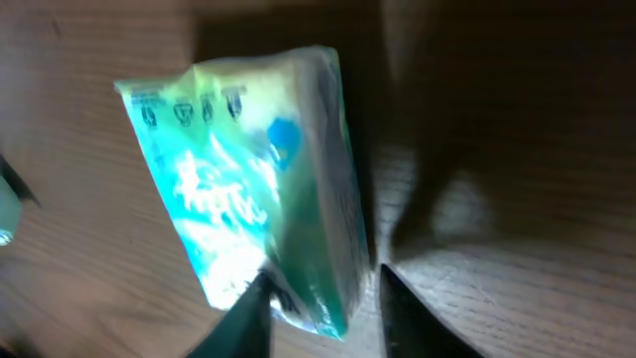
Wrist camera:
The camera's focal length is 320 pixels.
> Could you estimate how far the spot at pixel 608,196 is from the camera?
7.1cm
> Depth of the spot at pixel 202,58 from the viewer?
9.6cm
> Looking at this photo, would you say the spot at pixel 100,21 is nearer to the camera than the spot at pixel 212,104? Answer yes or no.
No
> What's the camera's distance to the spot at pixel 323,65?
7.0cm
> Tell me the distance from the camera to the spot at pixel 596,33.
6.1cm
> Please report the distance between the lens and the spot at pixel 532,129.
7.1cm
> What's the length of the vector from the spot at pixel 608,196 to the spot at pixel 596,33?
3.5cm
